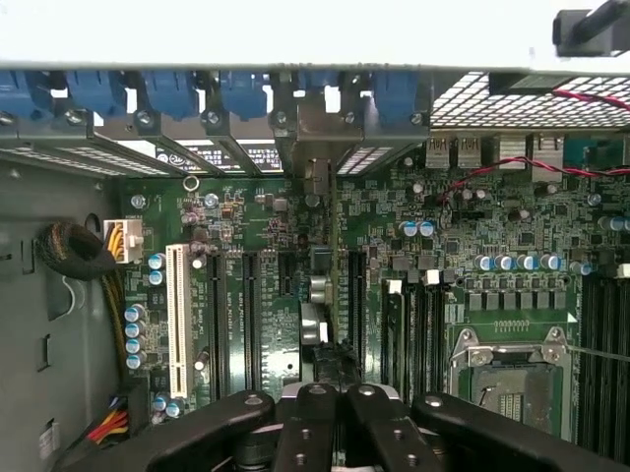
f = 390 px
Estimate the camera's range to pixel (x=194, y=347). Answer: 22.6 centimetres.
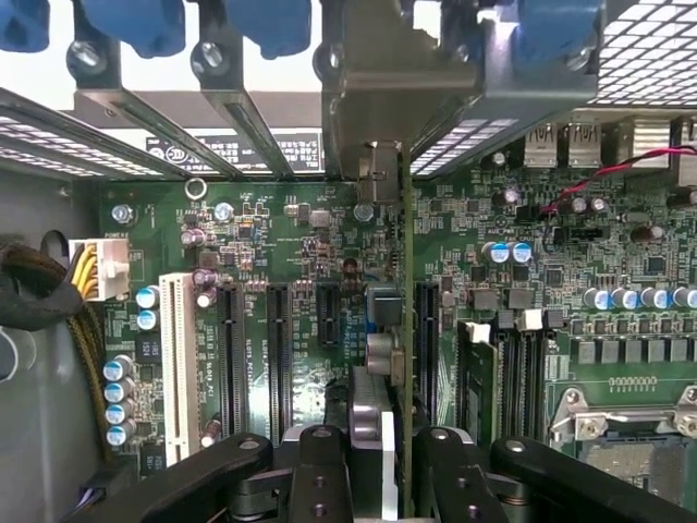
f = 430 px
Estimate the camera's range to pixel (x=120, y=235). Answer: 17.7 centimetres.
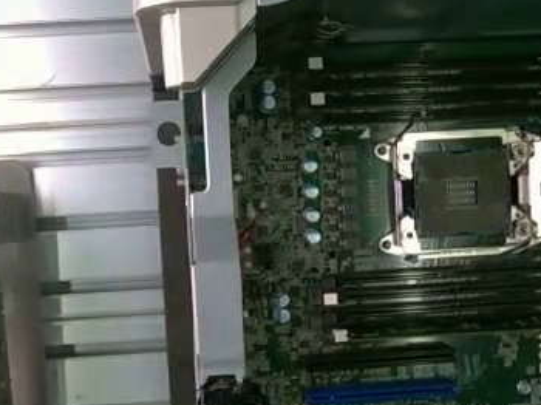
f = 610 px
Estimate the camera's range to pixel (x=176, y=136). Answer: 22.3 centimetres.
